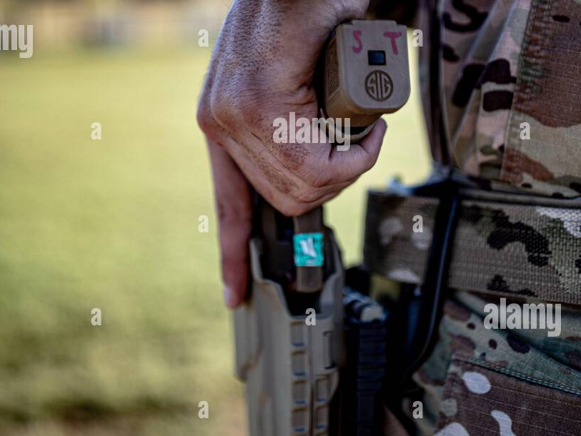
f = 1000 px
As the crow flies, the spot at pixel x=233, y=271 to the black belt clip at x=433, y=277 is 0.12 m.
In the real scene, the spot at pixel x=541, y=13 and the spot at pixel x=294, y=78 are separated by 0.14 m, point to point.
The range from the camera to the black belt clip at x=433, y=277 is 0.57 m.
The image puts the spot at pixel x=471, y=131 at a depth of 0.56 m.
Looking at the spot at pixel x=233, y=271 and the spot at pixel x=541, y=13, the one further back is the spot at pixel x=233, y=271.
